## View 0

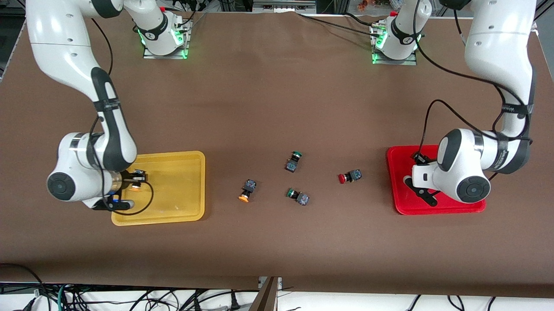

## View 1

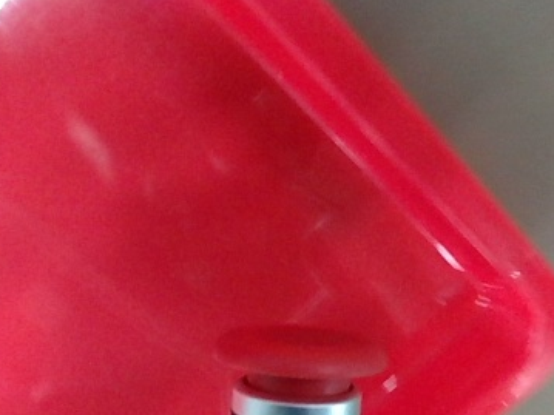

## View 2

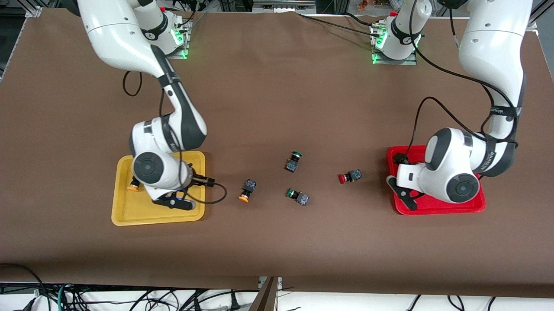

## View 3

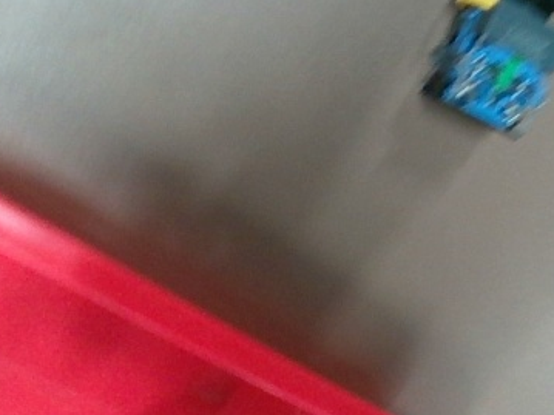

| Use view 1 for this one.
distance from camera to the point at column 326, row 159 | 20.0 centimeters |
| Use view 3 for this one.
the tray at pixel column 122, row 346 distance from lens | 23.6 centimeters |
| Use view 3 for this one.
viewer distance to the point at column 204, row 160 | 22.5 centimeters |
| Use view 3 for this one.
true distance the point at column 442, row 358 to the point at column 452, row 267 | 4.5 centimeters |
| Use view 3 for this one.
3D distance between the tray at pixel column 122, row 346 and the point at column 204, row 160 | 8.0 centimeters |
